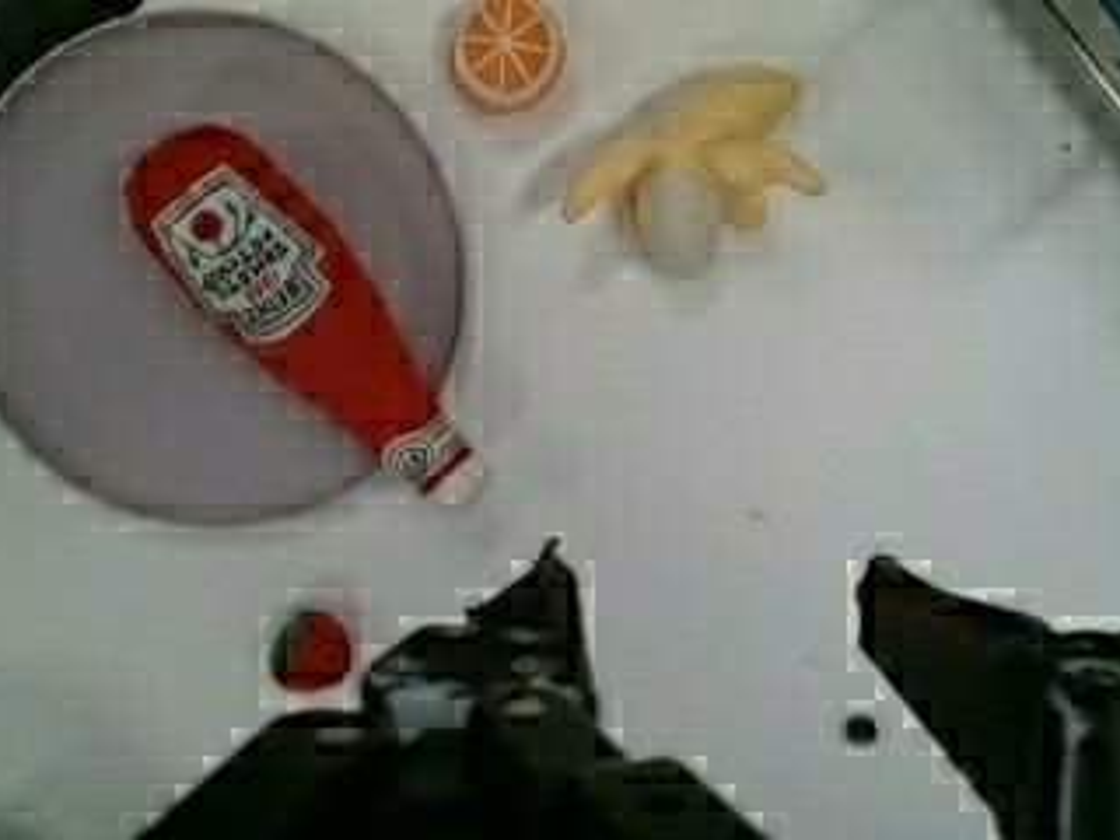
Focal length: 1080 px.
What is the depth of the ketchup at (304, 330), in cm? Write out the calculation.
True size ≈ 6.1 cm
Edge pixels: (267, 365), (365, 275)
Size in the image = sqrt((365 - 267)^2 + (365 - 275)^2) = 133 px
Distance from the camera = focal length * true size / size in the image = 1080 * 6.1 / 133 = 49.5 cm
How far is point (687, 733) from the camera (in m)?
0.523
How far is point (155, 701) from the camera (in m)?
0.529
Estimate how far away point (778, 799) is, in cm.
52.2
